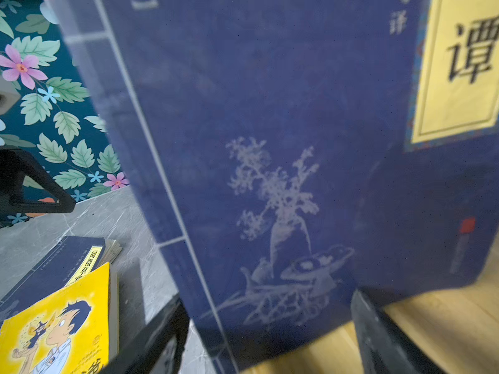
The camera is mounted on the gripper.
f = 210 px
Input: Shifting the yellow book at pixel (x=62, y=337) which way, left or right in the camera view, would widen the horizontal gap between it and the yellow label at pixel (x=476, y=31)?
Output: left
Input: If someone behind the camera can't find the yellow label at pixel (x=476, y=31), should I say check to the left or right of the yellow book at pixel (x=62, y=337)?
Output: right
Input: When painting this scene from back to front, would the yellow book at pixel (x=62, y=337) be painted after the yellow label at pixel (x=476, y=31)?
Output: no
